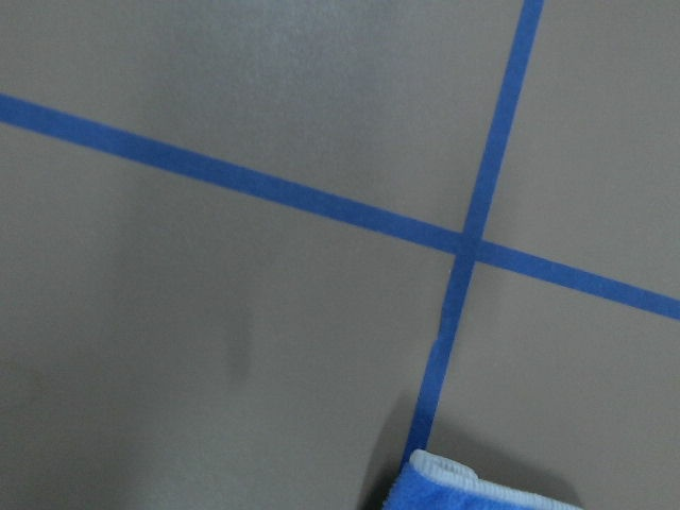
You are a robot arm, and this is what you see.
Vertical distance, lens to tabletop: 20.1 centimeters.
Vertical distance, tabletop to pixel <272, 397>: 0.0 centimeters.
